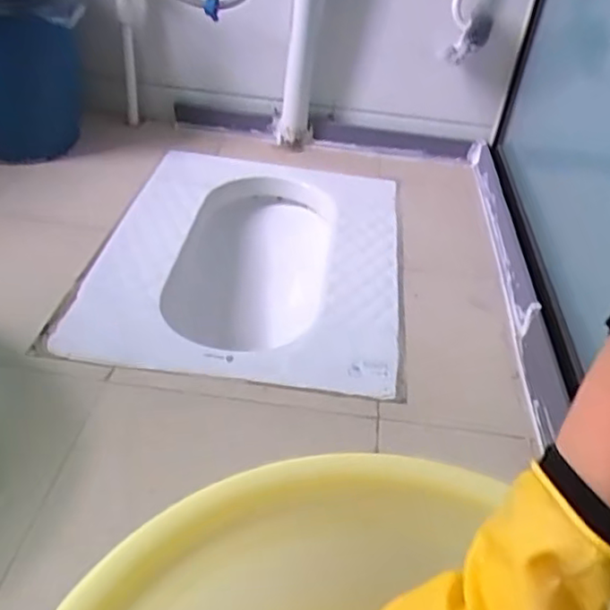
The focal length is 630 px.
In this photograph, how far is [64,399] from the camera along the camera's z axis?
677 millimetres

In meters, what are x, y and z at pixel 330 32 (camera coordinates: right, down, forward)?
(0.046, -0.481, 1.117)

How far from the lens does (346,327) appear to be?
800 millimetres

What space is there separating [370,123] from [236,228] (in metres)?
0.360

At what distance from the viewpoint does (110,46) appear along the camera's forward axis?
1165 mm

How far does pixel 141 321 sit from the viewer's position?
2.604 feet

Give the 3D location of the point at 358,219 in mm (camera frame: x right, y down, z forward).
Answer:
(88, -141, 1040)

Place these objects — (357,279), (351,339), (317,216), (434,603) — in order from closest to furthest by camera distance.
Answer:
(434,603)
(351,339)
(357,279)
(317,216)

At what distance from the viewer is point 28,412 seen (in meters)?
0.649

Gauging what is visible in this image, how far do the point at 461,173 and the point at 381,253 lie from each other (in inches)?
13.35

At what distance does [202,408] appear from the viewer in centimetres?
67.9

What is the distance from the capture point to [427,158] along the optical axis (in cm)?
120.1

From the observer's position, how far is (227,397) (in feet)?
2.272

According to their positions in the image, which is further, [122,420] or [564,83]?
[564,83]

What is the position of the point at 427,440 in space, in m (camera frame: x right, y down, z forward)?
(0.130, 0.143, 0.670)

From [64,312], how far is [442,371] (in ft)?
1.534

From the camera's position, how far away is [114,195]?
1140mm

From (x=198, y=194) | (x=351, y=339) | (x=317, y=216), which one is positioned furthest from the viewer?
(x=317, y=216)

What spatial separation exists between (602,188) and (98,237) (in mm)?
858

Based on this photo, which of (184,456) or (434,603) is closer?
(434,603)

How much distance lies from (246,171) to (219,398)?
558 millimetres

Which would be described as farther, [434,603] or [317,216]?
[317,216]

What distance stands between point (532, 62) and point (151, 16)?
2.264ft
